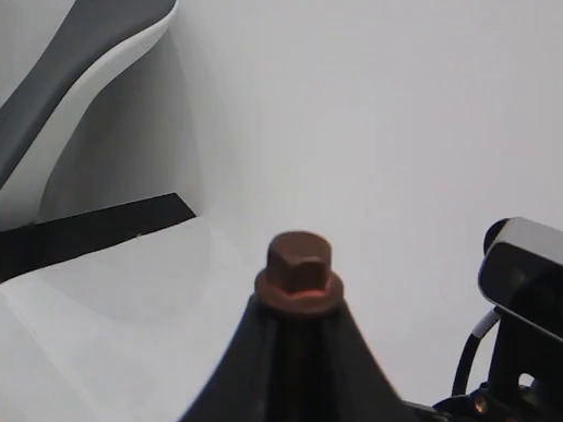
[request] Please report the distance between the lens and the point at column 118, row 341. [cm]
[reply] 48.9 cm
[request] What is the distance between the camera and the point at column 297, row 266 (cm)?
[reply] 9.5 cm
[request] Work out how far the point at column 145, row 284 is from the camera's viewpoint. [cm]
[reply] 55.7 cm
[request] Identify the one closer to the camera: the point at column 178, row 392 or the point at column 264, row 313.
[reply] the point at column 264, row 313
[request] the camera and the point at column 141, row 301 more than 40 cm apart?
[reply] yes
[request] How much is the distance from the point at column 264, row 313 to the point at column 145, row 284 (cm)?
[reply] 47.4 cm
[request] What's the distance to the point at column 514, row 276 from the camera position (cm)?
[reply] 18.8 cm
